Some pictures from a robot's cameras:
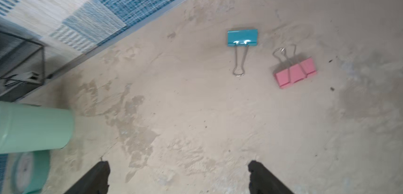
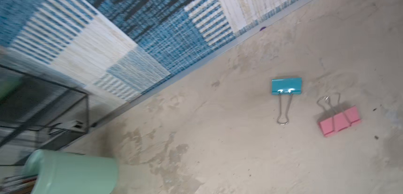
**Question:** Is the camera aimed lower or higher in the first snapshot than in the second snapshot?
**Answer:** lower

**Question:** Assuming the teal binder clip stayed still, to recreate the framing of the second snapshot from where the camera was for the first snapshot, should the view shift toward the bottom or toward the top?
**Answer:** toward the top

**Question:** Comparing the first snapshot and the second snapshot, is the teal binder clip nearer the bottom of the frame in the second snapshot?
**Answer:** yes

